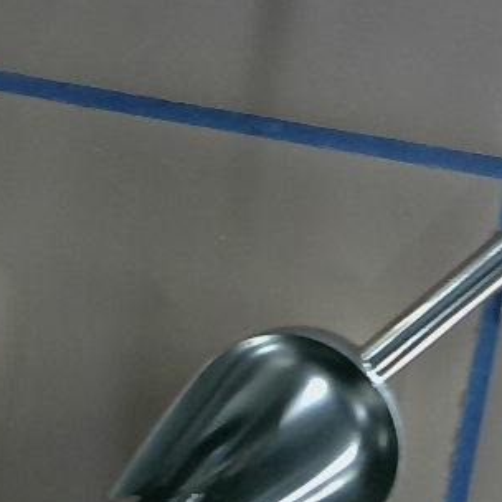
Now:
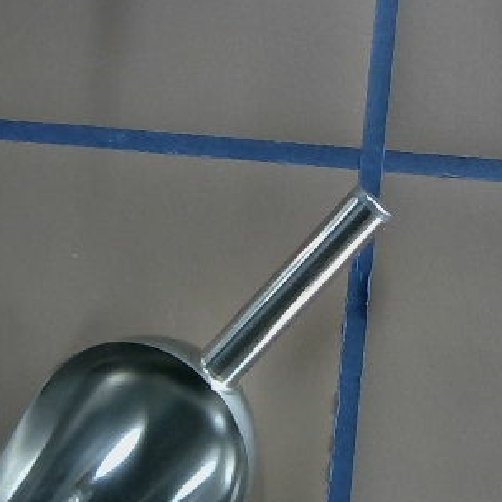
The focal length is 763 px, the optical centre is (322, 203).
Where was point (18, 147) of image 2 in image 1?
[172, 127]
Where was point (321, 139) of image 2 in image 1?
[471, 147]
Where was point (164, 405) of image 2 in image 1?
[315, 394]
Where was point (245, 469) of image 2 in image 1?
[395, 459]
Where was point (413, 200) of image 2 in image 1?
out of view
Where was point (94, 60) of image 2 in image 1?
[253, 48]
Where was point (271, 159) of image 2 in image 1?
[421, 162]
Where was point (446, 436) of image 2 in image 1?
out of view
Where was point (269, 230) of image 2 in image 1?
[414, 230]
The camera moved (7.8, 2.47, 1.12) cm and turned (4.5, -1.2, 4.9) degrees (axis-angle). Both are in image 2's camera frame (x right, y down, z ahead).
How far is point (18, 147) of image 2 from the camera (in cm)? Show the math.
Match in image 1: (172, 127)
Lens distortion: small
Without the rotation = (172, 127) rotated by (-4.5, 1.2, -4.9) degrees = (186, 200)
Parallax in x = 186 − 18 = 168 px
Pixels from centre = 186 − 322 = -136 px
Depth = (focal length × move right − pixels from centre × move ahead) ÷ parallax = (763 × 7.8 − (-136) × 1.12) ÷ 168 = (5951.4 − (-152.32)) ÷ 168 = 6103.72 ÷ 168 = 36.3 cm
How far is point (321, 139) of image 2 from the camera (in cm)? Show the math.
Match in image 1: (471, 147)
Lens distortion: small
Without the rotation = (471, 147) rotated by (-4.5, 1.2, -4.9) degrees = (484, 194)
Parallax in x = 484 − 321 = 163 px
Pixels from centre = 484 − 322 = 162 px
Depth = (focal length × move right − pixels from centre × move ahead) ÷ parallax = (763 × 7.8 − 162 × 1.12) ÷ 163 = (5951.4 − 181.44) ÷ 163 = 5769.96 ÷ 163 = 35.4 cm
